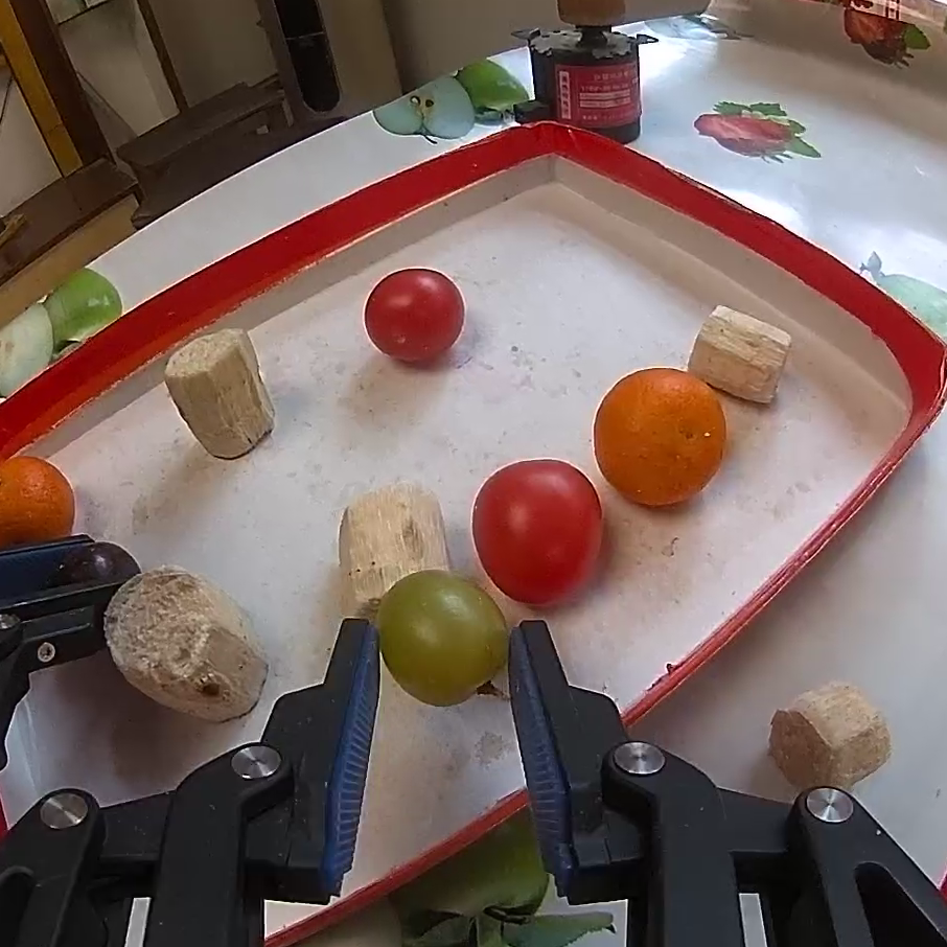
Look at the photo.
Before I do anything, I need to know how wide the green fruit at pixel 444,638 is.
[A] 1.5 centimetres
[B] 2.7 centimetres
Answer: B
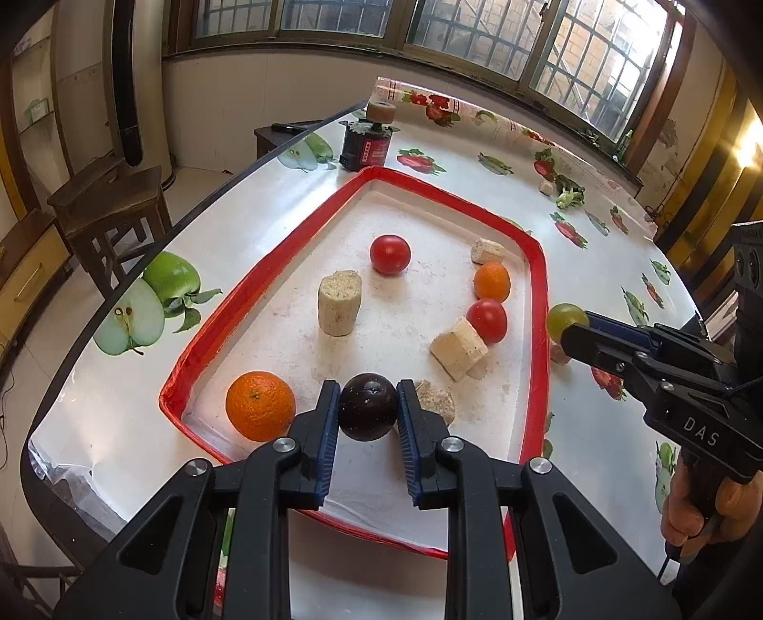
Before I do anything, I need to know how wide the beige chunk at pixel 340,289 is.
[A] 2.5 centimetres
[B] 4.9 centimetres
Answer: A
